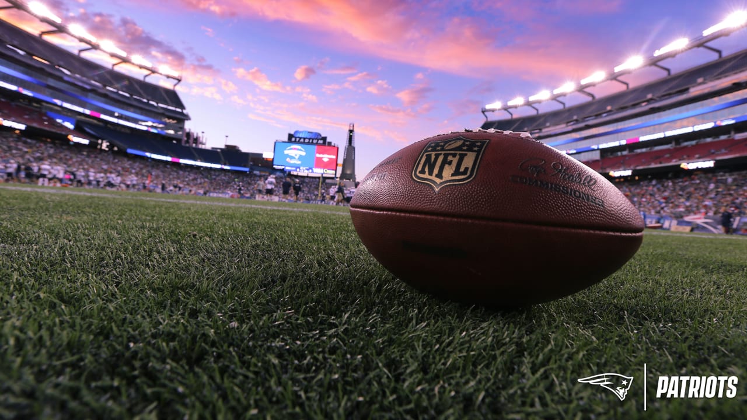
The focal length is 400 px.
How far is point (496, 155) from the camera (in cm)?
38.3
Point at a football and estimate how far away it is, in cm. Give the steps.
Location: (494, 219)
Opposite edges: (350, 203), (642, 234)
Apparent span = sqrt((642 - 350)^2 + (234 - 203)^2) = 294 px
True span ≈ 27.5 cm
Depth = focal length * true span / apparent span = 400 * 27.5 / 294 = 37.4 cm
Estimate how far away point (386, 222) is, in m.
0.412
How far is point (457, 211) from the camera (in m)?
0.368
